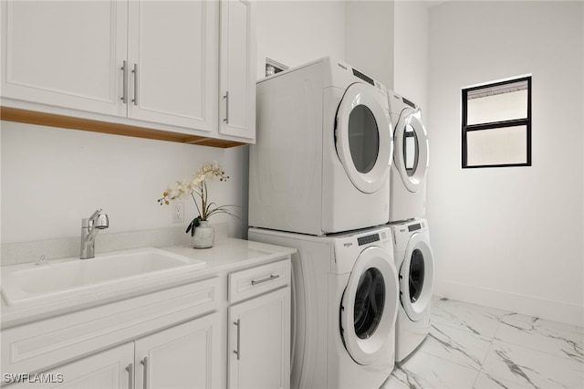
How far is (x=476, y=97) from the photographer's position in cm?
337

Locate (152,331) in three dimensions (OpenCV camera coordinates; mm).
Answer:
(-480, 470, 1086)

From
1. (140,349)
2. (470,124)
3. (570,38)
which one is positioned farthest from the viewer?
(470,124)

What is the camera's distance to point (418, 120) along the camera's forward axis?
250 centimetres

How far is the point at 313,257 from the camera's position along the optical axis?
1.65 metres

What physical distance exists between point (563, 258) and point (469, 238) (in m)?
0.76

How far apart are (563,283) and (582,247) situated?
0.36 meters

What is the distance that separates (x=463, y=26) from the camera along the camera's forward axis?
133 inches

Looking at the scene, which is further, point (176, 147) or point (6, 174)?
point (176, 147)

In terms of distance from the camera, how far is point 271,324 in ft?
5.01

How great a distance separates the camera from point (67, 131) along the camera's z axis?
141cm

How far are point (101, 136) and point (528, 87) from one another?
364cm

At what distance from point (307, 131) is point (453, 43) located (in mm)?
2776

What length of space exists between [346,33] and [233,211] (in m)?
2.29

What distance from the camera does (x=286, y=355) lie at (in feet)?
5.30

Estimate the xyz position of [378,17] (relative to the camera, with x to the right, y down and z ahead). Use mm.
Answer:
(813, -1665, 2971)

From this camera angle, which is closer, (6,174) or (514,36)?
(6,174)

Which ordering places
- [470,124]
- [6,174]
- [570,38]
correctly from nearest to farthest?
[6,174] → [570,38] → [470,124]

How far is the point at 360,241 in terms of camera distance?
5.60ft

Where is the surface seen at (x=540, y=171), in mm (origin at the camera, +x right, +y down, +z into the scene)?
(2322, -217, 2941)

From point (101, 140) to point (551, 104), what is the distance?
3618 millimetres

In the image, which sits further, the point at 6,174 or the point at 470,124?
the point at 470,124

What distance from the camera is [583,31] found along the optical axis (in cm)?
273
